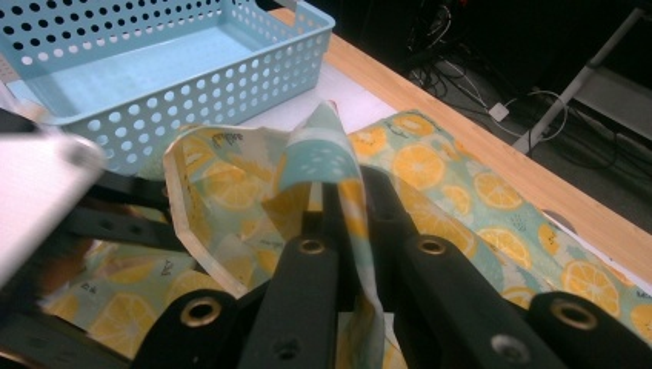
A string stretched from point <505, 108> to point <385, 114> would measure 1431 mm.
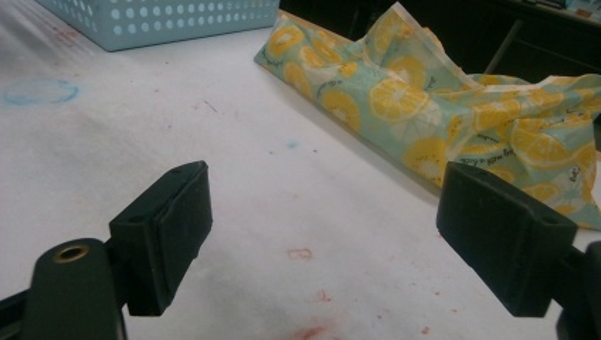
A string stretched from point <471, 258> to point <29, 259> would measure 190 mm.
